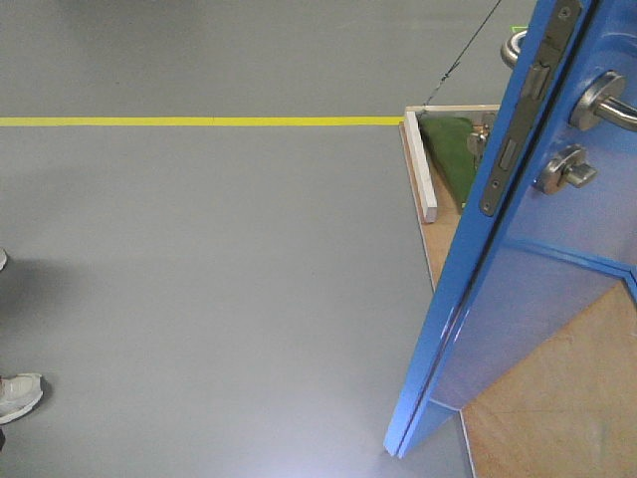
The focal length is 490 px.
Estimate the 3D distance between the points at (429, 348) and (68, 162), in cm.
170.6
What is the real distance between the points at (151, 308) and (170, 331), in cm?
11.7
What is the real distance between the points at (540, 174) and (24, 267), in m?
1.648
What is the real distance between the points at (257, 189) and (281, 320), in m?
0.555
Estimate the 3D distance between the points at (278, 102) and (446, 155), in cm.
77.3
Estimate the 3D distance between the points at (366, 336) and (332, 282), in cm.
20.9
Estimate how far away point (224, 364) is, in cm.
136.9
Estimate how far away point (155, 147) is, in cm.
195.7
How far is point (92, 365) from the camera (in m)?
1.378
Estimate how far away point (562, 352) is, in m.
1.359
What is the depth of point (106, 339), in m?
1.440
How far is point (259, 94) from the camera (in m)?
2.167
